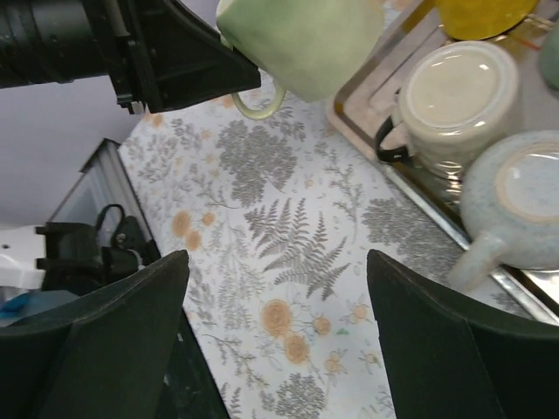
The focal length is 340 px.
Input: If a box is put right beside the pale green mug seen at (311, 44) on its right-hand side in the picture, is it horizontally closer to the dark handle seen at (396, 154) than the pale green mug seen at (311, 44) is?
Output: yes
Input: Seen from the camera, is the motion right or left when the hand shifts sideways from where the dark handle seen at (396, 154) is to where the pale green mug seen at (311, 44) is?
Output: left
